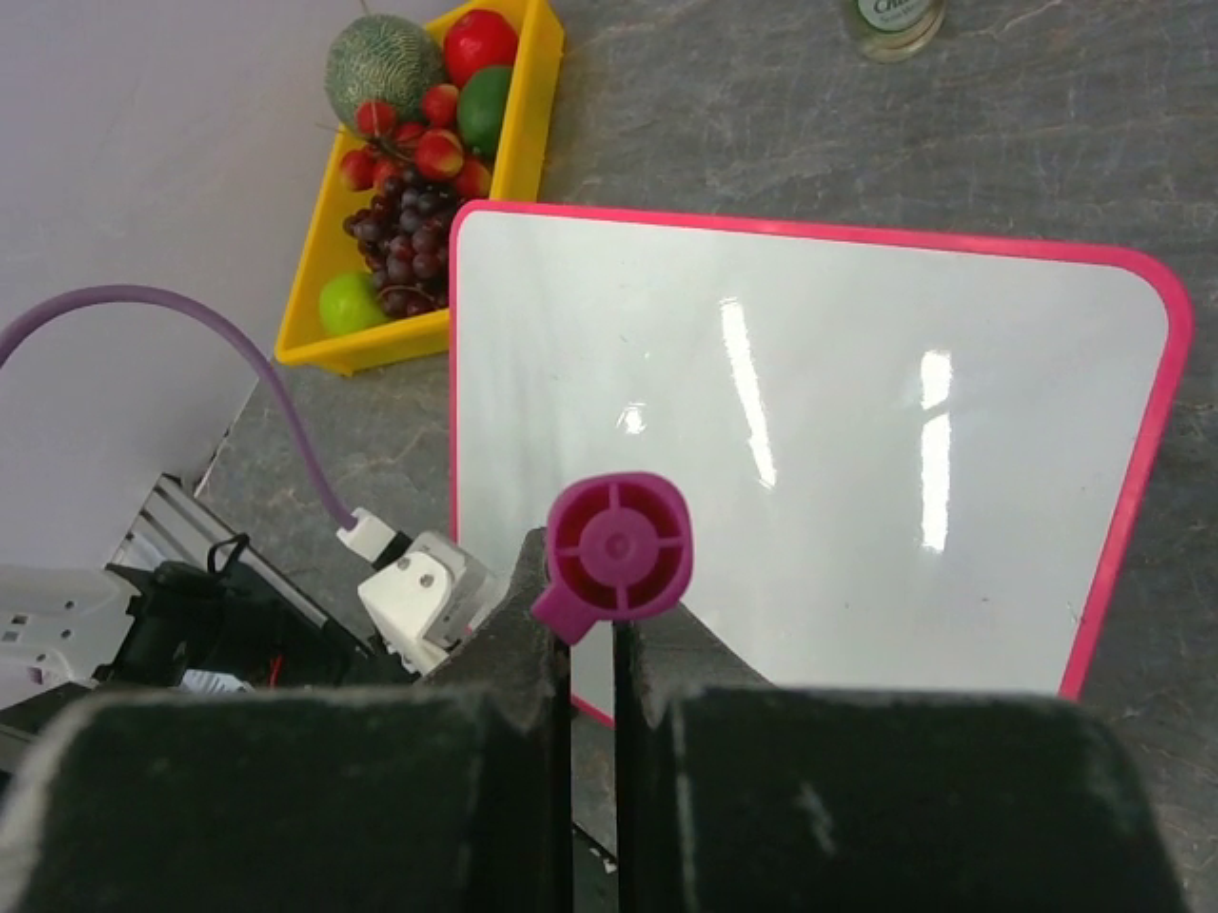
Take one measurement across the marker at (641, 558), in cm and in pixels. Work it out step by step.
Real span ≈ 1.8 cm
Edge pixels: (547, 558), (693, 558)
Span in the image = 693 - 547 = 146 px
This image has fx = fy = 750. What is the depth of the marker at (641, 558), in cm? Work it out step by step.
Distance from the camera = focal length * real span / span in the image = 750 * 1.8 / 146 = 9.2 cm
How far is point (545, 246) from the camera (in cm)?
37.1
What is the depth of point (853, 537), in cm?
29.6
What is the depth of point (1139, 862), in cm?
3.0
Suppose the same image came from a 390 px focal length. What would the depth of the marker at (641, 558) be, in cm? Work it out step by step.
Distance from the camera = focal length * real span / span in the image = 390 * 1.8 / 146 = 4.8 cm
